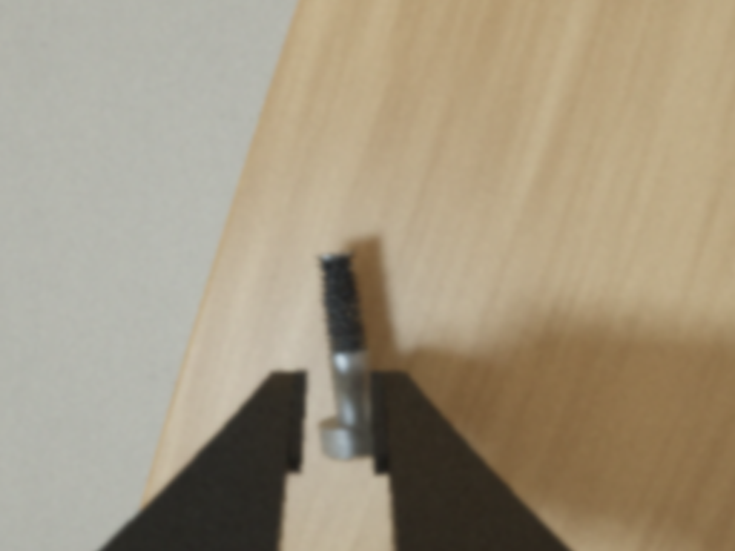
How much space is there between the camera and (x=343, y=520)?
161 mm

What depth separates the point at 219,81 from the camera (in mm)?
885

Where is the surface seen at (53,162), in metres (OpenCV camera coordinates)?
(-0.399, -0.136, 0.962)

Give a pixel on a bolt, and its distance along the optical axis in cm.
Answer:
[345, 363], 14.5 cm

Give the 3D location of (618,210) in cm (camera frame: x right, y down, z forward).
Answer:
(4.5, -1.1, 14.0)

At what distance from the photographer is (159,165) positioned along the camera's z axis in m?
0.917

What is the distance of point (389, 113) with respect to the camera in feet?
0.492

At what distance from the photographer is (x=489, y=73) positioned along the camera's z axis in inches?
5.67

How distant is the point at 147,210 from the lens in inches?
36.48

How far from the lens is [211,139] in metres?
0.894

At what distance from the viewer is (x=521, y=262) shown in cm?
14.6
